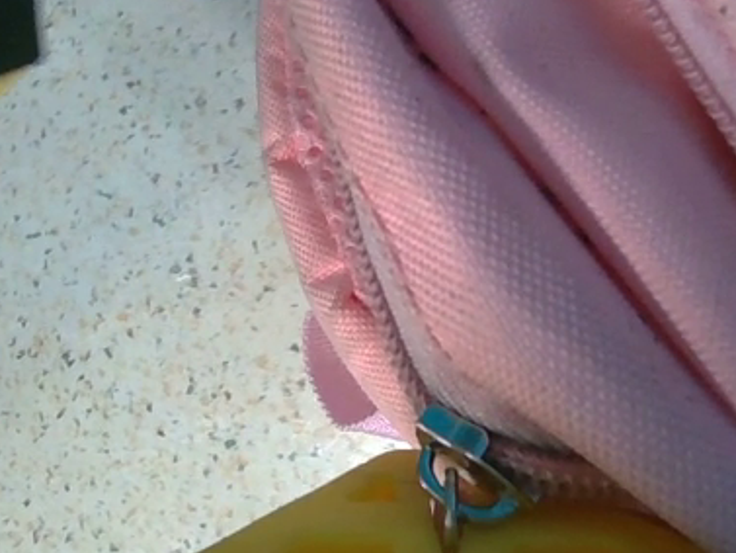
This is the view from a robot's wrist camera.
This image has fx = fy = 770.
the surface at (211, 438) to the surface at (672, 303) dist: 17cm
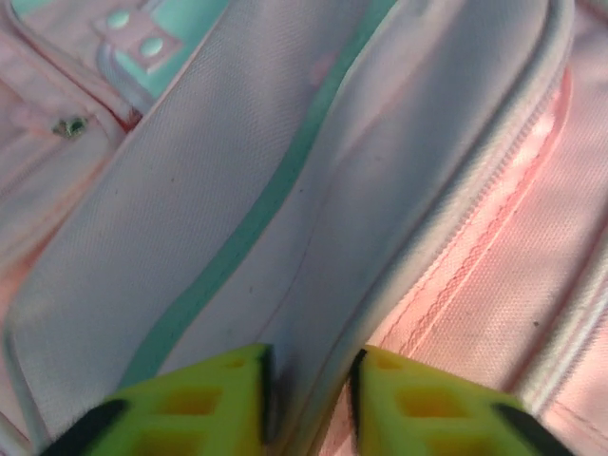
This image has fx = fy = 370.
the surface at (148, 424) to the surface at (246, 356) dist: 3cm
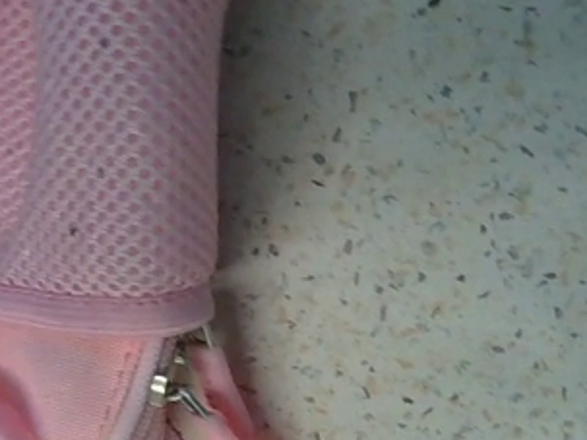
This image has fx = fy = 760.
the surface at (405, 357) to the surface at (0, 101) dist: 10cm
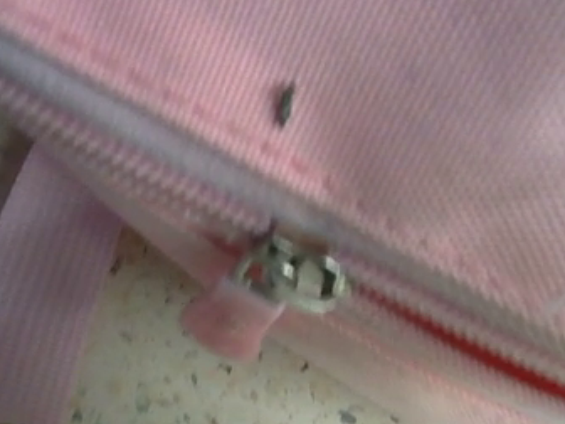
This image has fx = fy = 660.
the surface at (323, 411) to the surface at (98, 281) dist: 6cm
